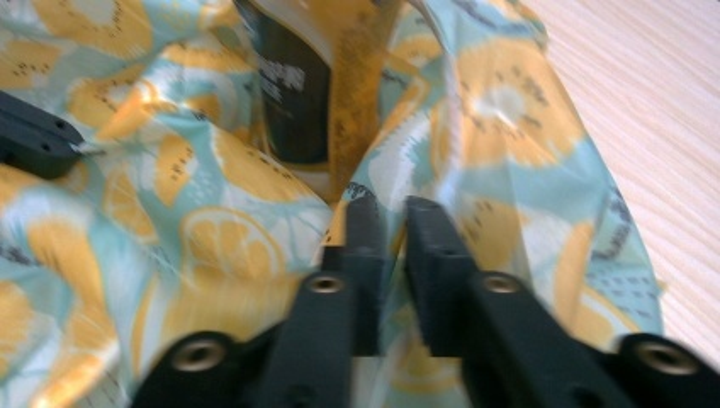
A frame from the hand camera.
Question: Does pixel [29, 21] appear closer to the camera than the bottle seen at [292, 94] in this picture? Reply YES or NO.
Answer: NO

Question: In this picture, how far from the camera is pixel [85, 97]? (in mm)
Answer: 169 millimeters from the camera.

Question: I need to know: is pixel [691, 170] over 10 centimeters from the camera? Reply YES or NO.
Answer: YES

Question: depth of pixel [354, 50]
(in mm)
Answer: Depth: 109 millimeters.

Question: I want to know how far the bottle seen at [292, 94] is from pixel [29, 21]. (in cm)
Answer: I get 12.8 centimeters.

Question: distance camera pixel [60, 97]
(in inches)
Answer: It's 6.6 inches away.

